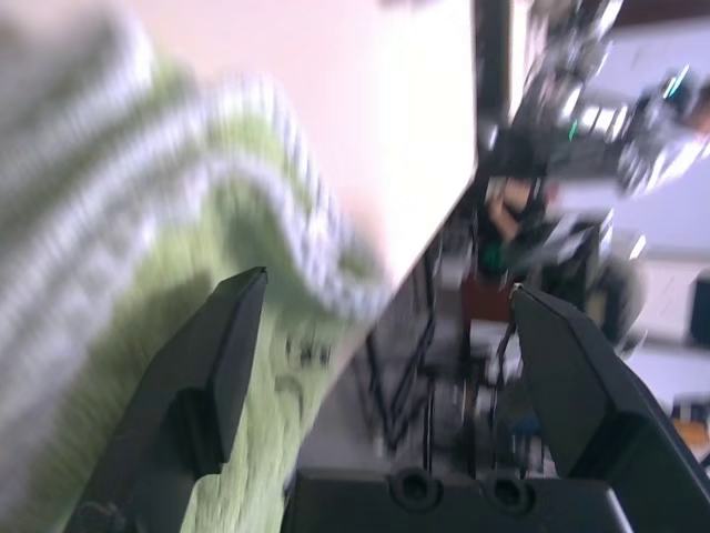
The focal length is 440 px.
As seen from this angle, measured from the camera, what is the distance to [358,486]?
0.06m

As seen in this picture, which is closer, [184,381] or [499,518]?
[499,518]

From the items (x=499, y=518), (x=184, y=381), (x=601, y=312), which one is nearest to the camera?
(x=499, y=518)

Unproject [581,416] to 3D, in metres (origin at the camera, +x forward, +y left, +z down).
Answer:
(0.085, -0.044, 0.029)

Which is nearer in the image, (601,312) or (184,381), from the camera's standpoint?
(184,381)

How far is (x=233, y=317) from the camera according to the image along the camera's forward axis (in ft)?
0.32

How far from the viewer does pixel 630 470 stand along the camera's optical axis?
0.254ft

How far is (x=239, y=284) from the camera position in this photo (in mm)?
111

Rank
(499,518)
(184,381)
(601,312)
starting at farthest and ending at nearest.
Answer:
(601,312)
(184,381)
(499,518)

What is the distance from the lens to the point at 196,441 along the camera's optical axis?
0.280 ft

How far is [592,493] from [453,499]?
0.02 meters

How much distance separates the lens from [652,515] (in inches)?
2.82

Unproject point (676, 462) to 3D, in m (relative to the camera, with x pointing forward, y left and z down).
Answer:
(0.068, -0.050, 0.030)

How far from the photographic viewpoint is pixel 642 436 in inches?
2.93

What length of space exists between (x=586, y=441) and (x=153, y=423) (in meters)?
0.08

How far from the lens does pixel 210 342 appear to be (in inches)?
3.49

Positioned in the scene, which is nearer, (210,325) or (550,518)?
(550,518)

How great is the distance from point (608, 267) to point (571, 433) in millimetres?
193

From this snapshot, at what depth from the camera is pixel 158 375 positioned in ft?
0.26

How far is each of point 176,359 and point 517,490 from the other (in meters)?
0.06

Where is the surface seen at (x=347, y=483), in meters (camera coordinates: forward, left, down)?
(0.061, 0.001, 0.030)
